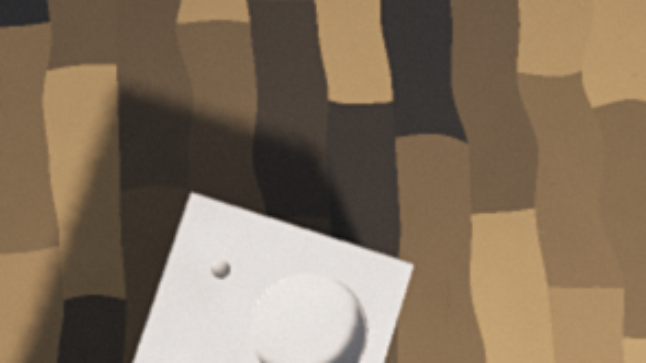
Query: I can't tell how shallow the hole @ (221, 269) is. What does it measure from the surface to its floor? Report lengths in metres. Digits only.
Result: 0.004
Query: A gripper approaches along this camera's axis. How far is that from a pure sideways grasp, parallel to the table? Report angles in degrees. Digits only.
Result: 77
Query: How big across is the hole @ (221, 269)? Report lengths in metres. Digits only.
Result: 0.006
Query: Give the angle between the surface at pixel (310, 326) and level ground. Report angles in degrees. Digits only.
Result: 0
